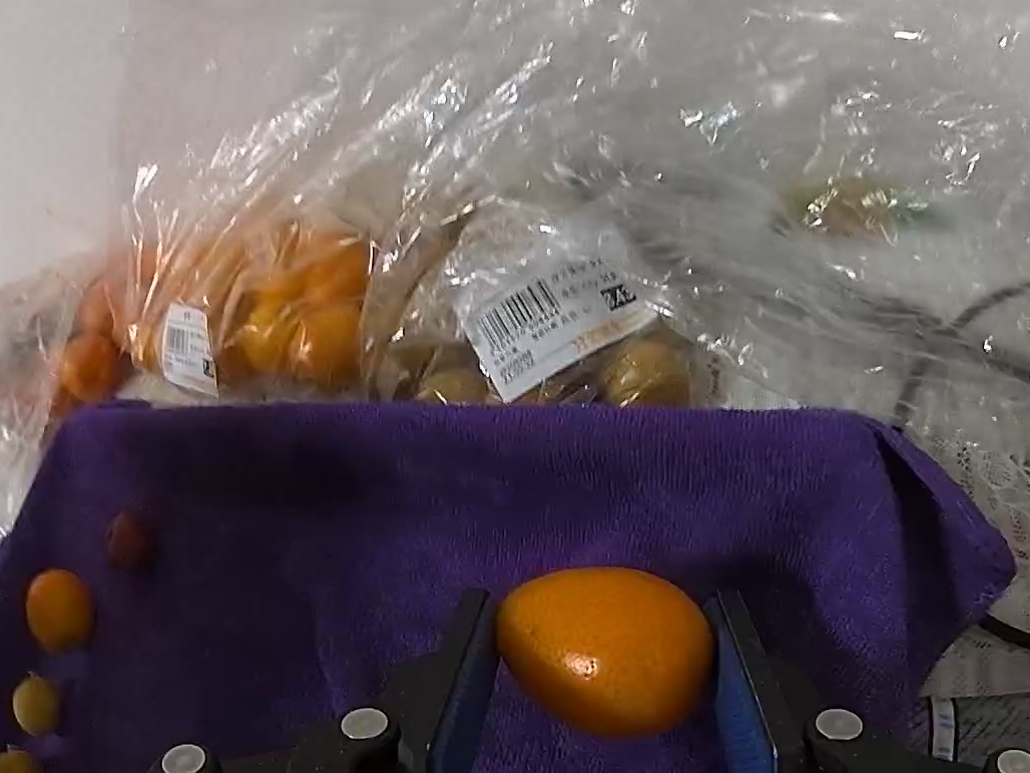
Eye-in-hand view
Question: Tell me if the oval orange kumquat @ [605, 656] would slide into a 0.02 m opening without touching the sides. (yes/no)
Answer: no

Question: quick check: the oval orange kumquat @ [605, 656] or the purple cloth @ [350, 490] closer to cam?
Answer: the oval orange kumquat

